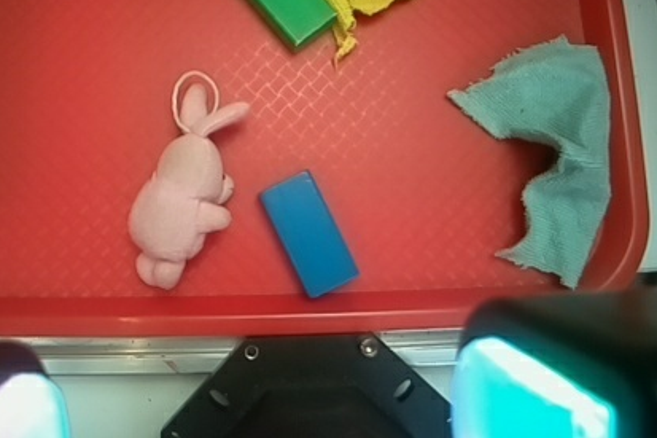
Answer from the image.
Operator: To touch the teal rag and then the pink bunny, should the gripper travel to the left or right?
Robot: left
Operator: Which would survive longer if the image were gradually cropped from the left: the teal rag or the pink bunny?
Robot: the teal rag
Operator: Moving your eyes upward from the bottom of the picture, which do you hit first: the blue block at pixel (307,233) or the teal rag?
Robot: the blue block
